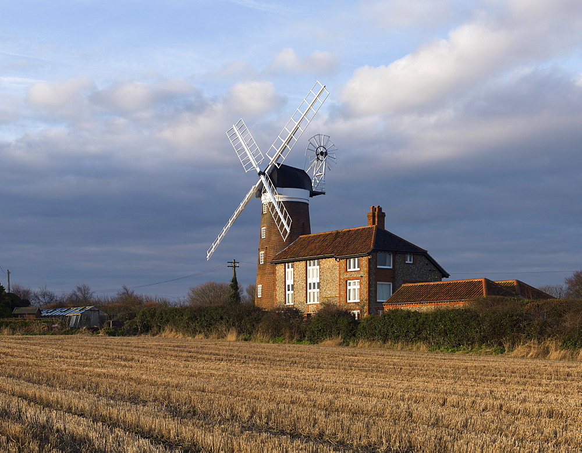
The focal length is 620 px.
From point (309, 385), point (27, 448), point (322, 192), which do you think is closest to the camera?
point (27, 448)

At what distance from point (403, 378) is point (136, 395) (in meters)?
7.02

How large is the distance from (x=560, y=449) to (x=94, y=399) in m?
7.26

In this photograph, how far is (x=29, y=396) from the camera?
1122 cm

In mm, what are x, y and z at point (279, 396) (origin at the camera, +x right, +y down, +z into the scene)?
(-215, 3078, 11148)

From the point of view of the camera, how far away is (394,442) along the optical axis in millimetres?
7734

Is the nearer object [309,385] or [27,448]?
[27,448]

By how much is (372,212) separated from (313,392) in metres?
38.8

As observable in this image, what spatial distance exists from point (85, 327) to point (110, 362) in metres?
33.5

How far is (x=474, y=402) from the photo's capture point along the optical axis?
439 inches

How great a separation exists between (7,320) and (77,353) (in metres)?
30.3

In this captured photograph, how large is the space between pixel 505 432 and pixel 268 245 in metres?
49.1

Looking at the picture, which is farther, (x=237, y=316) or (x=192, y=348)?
(x=237, y=316)

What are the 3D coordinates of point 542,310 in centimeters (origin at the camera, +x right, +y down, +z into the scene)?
(1082, 360, 2656)

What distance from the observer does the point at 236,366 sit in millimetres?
18438

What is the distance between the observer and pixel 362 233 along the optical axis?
49156 mm

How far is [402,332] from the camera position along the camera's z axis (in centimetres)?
3147

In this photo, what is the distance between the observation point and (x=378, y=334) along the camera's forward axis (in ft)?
107

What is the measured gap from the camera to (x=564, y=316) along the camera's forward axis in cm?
2558

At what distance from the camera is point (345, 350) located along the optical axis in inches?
1139

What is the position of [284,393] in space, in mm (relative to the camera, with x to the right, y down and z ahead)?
(-114, 3140, 11570)

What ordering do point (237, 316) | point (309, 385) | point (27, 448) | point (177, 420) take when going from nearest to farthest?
1. point (27, 448)
2. point (177, 420)
3. point (309, 385)
4. point (237, 316)

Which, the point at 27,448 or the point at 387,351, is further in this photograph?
the point at 387,351
